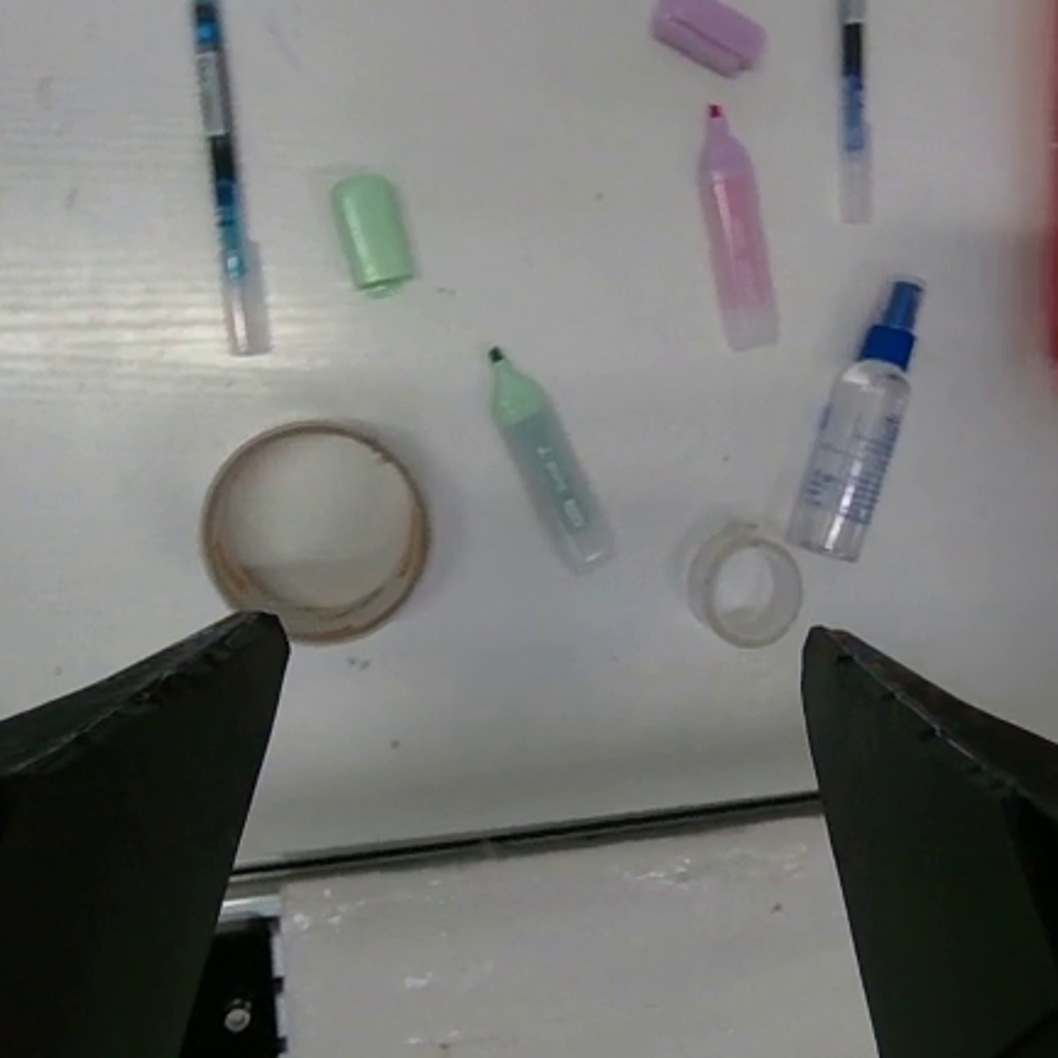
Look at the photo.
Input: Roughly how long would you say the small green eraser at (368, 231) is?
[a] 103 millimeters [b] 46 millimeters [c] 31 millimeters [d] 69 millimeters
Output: b
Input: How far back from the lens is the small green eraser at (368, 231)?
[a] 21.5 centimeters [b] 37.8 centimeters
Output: b
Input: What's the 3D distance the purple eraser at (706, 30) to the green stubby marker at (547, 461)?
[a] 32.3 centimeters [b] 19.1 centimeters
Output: b
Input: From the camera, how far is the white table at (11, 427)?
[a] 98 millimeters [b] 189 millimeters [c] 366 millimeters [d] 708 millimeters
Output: c
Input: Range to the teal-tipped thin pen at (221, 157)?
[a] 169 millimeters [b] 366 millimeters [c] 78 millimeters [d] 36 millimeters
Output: b
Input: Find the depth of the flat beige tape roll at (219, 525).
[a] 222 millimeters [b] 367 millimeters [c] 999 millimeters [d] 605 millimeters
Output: b
